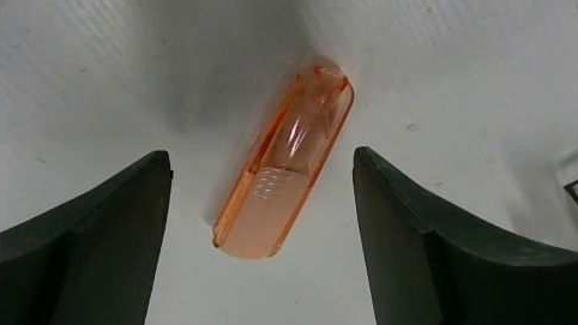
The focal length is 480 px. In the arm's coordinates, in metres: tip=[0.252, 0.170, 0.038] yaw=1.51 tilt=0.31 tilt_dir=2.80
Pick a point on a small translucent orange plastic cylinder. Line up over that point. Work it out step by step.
Small translucent orange plastic cylinder: pixel (274, 184)
Where the gripper would land: (259, 138)
Error right in the picture ≈ 0.004 m
Error up in the picture ≈ -0.017 m
Picture right, in the arm's axes = (cos(yaw), sin(yaw)) = (cos(1.51), sin(1.51)) = (0.061, 0.998)
Picture up, in the arm's axes = (-sin(yaw), cos(yaw)) = (-0.998, 0.061)
Move = error right × picture right + error up × picture up = 0.004 × (0.061, 0.998) + (-0.017) × (-0.998, 0.061) = (0.017, 0.003) m
Target = tip + move = (0.252, 0.170) + (0.017, 0.003) = (0.269, 0.173) m
Length of the move = √(0.017² + 0.003²) = 0.017 m
Lined up already (within 0.02 m)? 0.017 < 0.02, so yes
